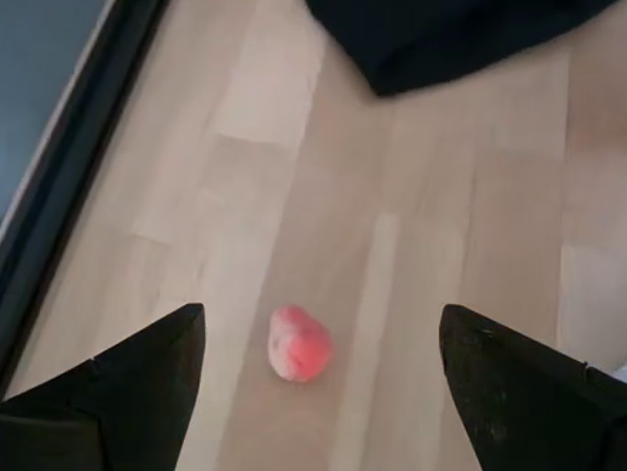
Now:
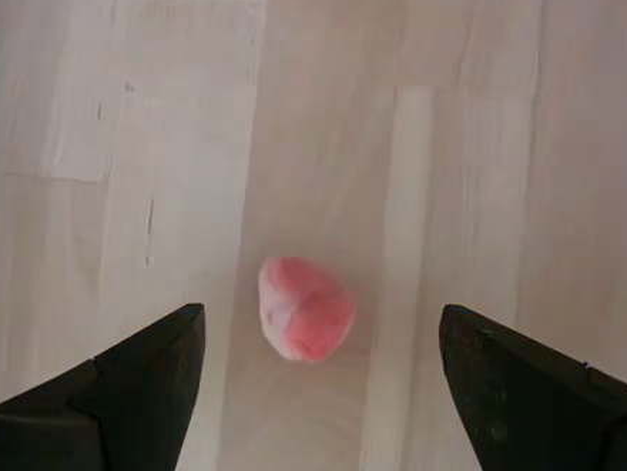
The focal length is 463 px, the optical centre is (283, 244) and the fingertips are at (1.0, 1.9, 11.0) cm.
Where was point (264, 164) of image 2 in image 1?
[283, 248]
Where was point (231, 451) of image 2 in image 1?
[230, 452]
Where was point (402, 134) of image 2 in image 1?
[378, 243]
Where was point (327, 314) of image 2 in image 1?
[317, 344]
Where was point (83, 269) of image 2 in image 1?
[145, 301]
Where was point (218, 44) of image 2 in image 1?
[264, 170]
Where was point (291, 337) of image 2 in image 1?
[290, 353]
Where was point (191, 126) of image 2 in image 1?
[237, 217]
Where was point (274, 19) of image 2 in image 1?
[303, 161]
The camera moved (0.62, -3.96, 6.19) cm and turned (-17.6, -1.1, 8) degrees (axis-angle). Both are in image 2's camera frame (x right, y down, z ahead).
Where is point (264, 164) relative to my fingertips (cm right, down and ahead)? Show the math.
Same point in image 1: (283, 248)
Lens distortion: small
Without the rotation = (283, 248) rotated by (17.6, 1.1, -8) degrees = (282, 101)
Parallax in y = 101 - 164 = -63 px
Pixels from centre = 101 - 244 = -143 px
Depth = (focal length · move down - pixels from centre · move ahead) / parallax = (463 · (-3.96) - (-143) · 6.19) / (-63) = (-1833.48 - (-885.17)) / (-63) = -948.31 / (-63) = 15.1 cm
Right of the camera = (x - centre x) · depth / focal length = (264 - 283) · 15.1 / 463 = -0.6 cm
Down from the camera = (y - centre y) · depth / focal length = (164 - 244) · 15.1 / 463 = -2.6 cm
From the fingertips = (right, down, depth) - fingertips = (-0.6, -2.6, 15.1) - (1.0, 1.9, 11.0) = (-1.6, -4.5, 4.1) cm
Between the fingers? no
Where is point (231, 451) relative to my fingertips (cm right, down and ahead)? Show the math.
Same point in image 1: (230, 452)
Lens distortion: small
Without the rotation = (230, 452) rotated by (17.6, 1.1, -8) degrees = (261, 302)
Parallax in y = 302 - 451 = -149 px
Pixels from centre = 302 - 244 = 58 px
Depth = (focal length · move down - pixels from centre · move ahead) / parallax = (463 · (-3.96) - 58 · 6.19) / (-149) = (-1833.48 - 359.02) / (-149) = -2192.5 / (-149) = 14.7 cm
Right of the camera = (x - centre x) · depth / focal length = (231 - 283) · 14.7 / 463 = -1.7 cm
Down from the camera = (y - centre y) · depth / focal length = (451 - 244) · 14.7 / 463 = 6.6 cm
From the fingertips = (right, down, depth) - fingertips = (-1.7, 6.6, 14.7) - (1.0, 1.9, 11.0) = (-2.7, 4.7, 3.7) cm
Between the fingers? no
